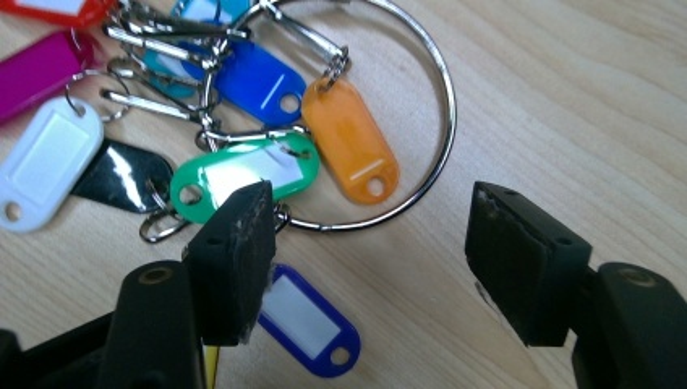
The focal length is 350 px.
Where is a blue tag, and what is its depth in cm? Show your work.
Pixel: (313, 323)
Edge pixels: (283, 347), (327, 302)
Size in pixels = √((327 − 283)² + (347 − 302)²) = 63 px
Physical size ≈ 2.1 cm
Depth = focal length × physical size ÷ size in pixels = 350 × 2.1 ÷ 63 = 11.7 cm
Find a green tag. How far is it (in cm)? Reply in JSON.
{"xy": [243, 174], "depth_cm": 11.3}
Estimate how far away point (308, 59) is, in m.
0.127
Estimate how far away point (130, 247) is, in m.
0.119
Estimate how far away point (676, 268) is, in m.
0.140
